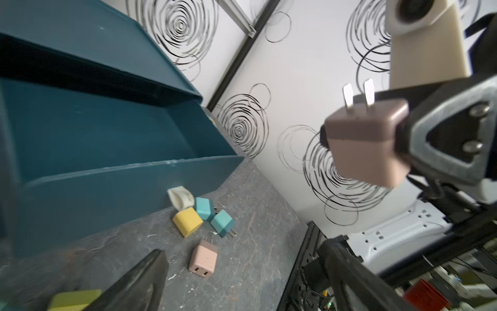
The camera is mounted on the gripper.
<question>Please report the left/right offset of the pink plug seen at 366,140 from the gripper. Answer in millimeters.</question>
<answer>71mm to the right</answer>
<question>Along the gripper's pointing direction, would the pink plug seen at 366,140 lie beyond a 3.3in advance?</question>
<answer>No</answer>
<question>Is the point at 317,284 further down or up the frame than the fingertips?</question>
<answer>Down</answer>
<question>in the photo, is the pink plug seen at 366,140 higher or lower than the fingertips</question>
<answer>Higher</answer>
